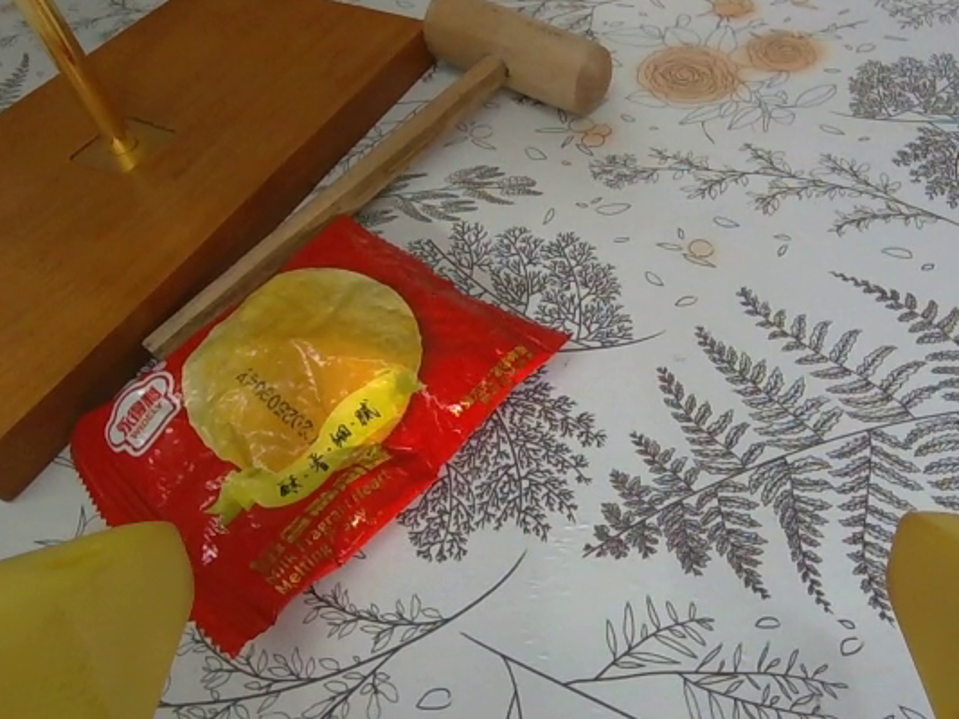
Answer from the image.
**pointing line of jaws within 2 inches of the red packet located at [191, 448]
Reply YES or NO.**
NO

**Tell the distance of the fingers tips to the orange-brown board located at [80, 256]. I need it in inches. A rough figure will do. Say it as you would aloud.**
Seven inches

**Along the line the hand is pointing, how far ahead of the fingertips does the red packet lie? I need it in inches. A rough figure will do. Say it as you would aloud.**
Three inches

